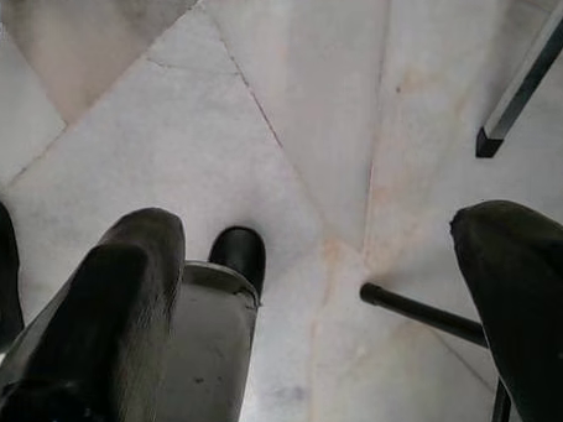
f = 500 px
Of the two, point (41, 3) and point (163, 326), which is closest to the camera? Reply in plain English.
Point (163, 326), it seems.
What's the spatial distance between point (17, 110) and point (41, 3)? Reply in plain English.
The distance is about 13.5 cm.
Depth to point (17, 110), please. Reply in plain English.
It's about 58.3 cm away.
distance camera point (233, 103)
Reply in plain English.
About 60.0 cm from the camera.
